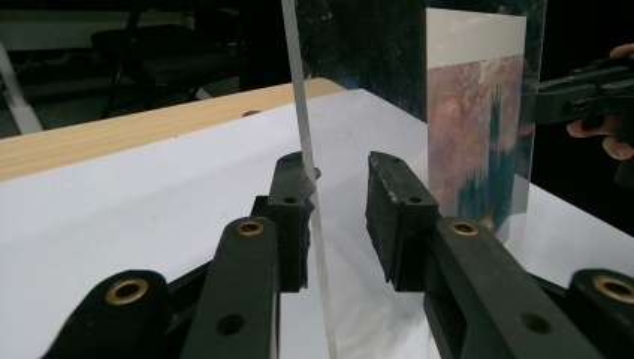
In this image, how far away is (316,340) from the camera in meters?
0.25

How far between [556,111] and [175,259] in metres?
0.32

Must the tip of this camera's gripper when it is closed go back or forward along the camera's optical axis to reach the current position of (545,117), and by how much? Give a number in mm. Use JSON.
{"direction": "forward", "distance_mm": 132}

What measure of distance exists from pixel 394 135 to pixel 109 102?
1.28 metres

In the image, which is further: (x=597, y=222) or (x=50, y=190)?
(x=597, y=222)

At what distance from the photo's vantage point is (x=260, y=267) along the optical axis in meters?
0.06

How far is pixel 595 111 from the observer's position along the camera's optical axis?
23.9cm

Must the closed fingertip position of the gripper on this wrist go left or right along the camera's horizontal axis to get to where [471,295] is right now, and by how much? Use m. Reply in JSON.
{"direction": "right", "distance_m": 0.022}

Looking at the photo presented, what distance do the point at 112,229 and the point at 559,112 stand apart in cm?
37.6

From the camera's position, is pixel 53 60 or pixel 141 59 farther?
pixel 53 60

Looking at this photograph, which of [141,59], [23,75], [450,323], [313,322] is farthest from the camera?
[23,75]

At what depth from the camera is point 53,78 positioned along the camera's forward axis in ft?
4.92

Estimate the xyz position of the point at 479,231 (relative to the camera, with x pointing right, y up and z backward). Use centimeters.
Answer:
(3.6, -1.2, -7.3)

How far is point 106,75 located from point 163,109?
149.5 centimetres

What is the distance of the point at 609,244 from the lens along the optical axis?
1.436ft

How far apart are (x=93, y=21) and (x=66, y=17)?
0.10 metres

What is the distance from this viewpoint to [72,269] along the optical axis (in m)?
0.25

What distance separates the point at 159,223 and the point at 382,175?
0.27m

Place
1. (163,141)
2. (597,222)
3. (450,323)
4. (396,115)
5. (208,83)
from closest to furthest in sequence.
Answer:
1. (450,323)
2. (396,115)
3. (163,141)
4. (597,222)
5. (208,83)

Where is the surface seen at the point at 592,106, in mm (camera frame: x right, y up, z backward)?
(204, 54, -238)

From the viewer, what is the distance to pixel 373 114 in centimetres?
10.7

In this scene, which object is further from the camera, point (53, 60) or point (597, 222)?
point (53, 60)

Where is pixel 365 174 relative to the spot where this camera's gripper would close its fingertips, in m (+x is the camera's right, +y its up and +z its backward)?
(0.011, -0.003, 0.002)

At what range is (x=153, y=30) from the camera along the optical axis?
4.014ft

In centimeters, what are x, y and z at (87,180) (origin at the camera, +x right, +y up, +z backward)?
(-23.0, 0.0, -32.2)

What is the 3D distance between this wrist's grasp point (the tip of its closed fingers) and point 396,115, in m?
0.03

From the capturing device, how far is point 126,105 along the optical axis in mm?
1343
